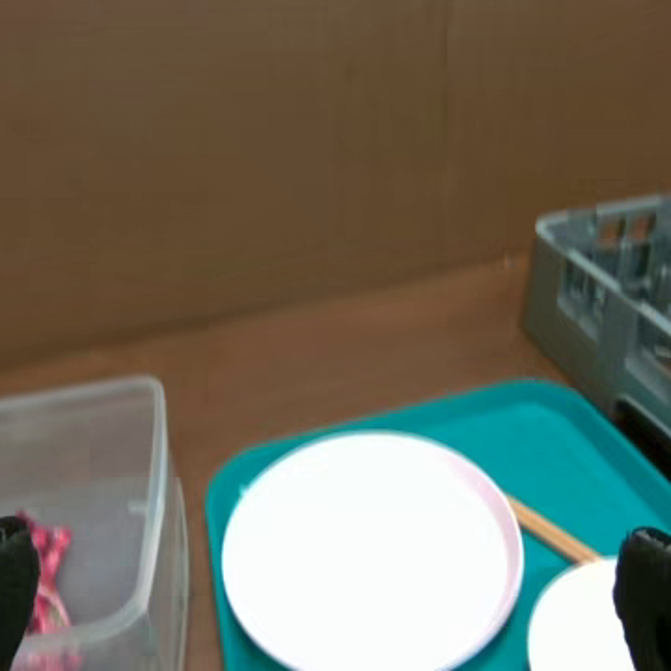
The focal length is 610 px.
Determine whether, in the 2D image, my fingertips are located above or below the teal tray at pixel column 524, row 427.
In the 2D image, the fingertips are below the teal tray at pixel column 524, row 427.
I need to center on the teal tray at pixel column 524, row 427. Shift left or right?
Relative to the gripper, the teal tray at pixel column 524, row 427 is on the right.
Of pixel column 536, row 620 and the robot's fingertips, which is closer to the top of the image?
The robot's fingertips are nearer the top of the image than pixel column 536, row 620.
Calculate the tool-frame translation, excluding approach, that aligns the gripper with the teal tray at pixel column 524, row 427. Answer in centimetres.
Aligning the claw with the teal tray at pixel column 524, row 427 in the gripper frame takes 15 cm right and 20 cm down.
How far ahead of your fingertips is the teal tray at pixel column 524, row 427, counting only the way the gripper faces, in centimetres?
The along-axis distance from the fingertips to the teal tray at pixel column 524, row 427 works out to 33 cm.
